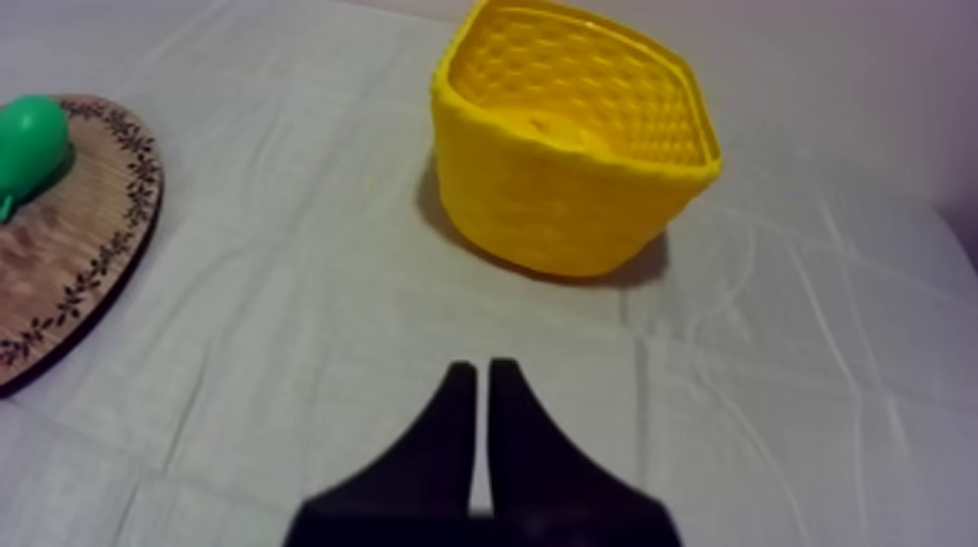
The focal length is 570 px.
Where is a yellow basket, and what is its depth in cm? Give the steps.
Position in the image: (568, 204)
Edge pixels: (433, 77), (686, 204)
Size in pixels = sqrt((686 - 433)^2 + (204 - 77)^2) = 283 px
Real size: about 15.9 cm
Distance from the camera = focal length * real size / size in pixels = 570 * 15.9 / 283 = 32.0 cm
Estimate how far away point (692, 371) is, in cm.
34.1
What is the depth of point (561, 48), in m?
0.445
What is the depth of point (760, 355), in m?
0.364
